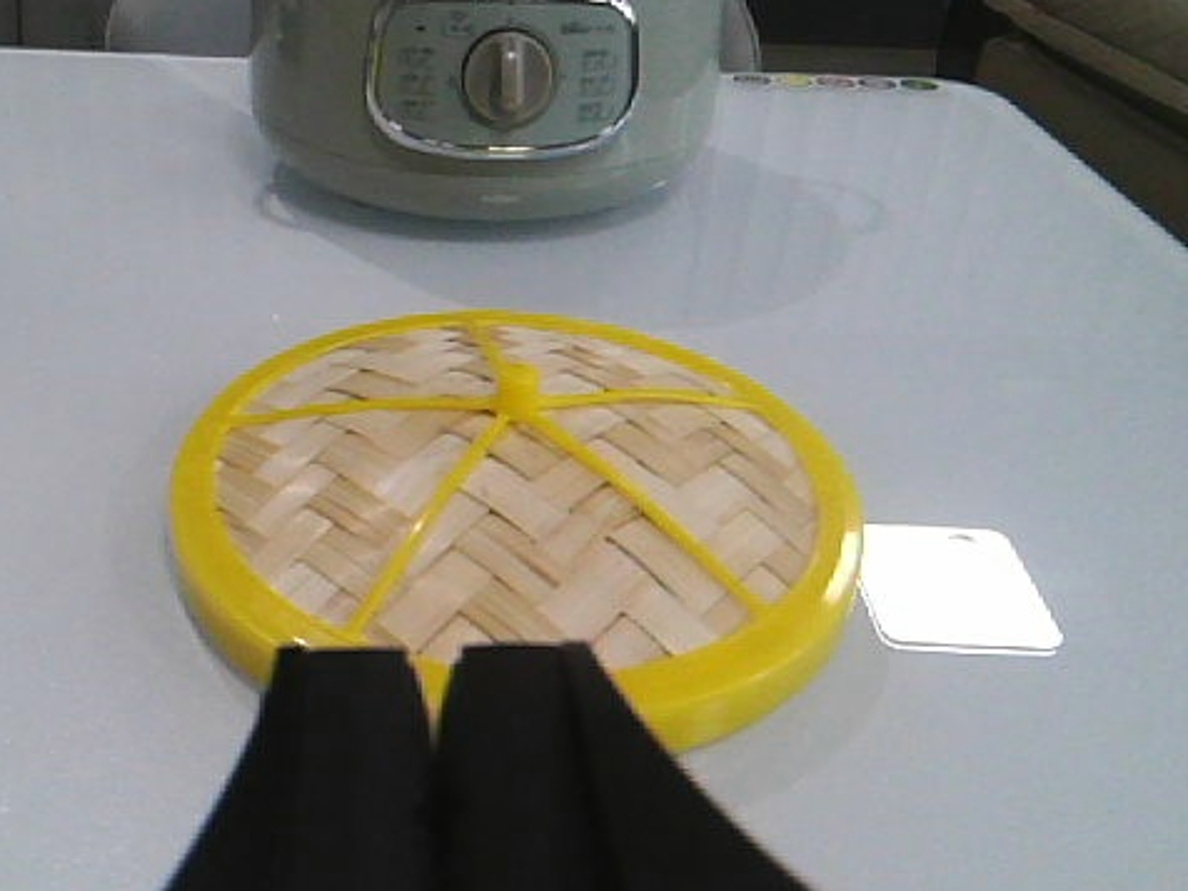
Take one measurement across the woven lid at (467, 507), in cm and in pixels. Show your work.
Physical size ~ 20.9 cm
Opposite edges: (182, 459), (853, 572)
Size in the image = sqrt((853 - 182)**2 + (572 - 459)**2) = 680 px
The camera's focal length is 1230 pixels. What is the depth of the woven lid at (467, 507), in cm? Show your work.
Distance from the camera = focal length * physical size / size in the image = 1230 * 20.9 / 680 = 37.8 cm
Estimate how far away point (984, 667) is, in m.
0.357
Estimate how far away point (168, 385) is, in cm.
47.7
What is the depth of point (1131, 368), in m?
0.515
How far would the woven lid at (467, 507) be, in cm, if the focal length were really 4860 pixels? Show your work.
Distance from the camera = focal length * physical size / size in the image = 4860 * 20.9 / 680 = 149.4 cm
